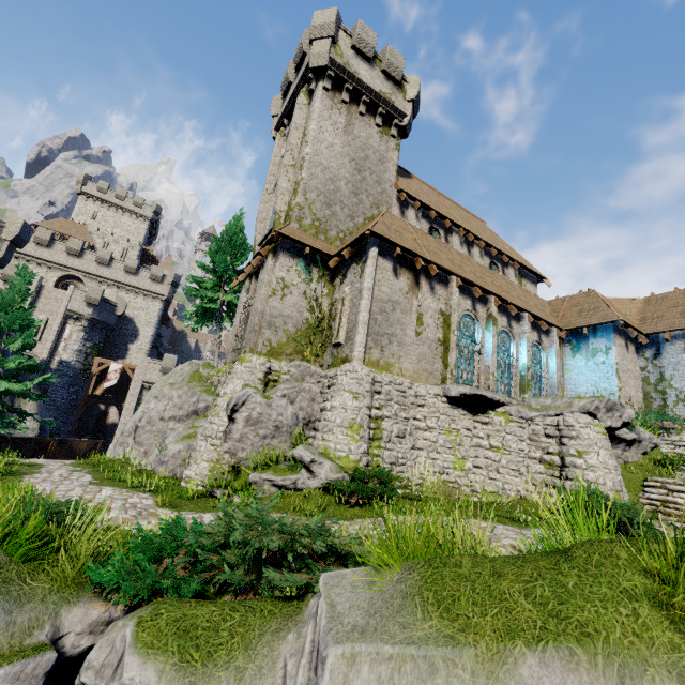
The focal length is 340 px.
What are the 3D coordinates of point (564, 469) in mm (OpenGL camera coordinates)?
(7533, -4302, -11617)

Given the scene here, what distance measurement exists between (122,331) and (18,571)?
45312mm

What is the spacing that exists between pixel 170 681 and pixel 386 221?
16.6m

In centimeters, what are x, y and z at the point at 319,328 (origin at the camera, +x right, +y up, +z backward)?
(-110, 69, -1636)

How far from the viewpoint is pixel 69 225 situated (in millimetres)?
50875

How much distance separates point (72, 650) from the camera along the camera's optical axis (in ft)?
13.7

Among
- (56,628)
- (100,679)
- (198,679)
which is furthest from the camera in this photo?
(56,628)

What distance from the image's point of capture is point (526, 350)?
19078mm

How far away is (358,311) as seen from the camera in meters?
14.2

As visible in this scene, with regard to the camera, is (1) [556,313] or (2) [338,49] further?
(1) [556,313]

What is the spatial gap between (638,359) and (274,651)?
25.2 meters

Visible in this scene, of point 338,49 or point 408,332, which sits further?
point 338,49

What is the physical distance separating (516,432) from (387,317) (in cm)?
678

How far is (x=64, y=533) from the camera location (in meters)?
5.10

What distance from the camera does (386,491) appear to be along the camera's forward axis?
9.22 metres

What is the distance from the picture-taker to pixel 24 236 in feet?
83.6

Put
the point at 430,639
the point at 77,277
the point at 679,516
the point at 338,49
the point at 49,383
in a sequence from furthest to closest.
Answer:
the point at 77,277
the point at 49,383
the point at 338,49
the point at 679,516
the point at 430,639

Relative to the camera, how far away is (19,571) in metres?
4.31

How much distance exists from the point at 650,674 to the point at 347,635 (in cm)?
208

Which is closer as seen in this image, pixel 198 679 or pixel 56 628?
pixel 198 679

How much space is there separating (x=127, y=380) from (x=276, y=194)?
3591 cm

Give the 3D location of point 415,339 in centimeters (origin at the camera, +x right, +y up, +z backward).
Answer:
(329, 12, -1539)

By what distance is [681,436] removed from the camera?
18.0 metres
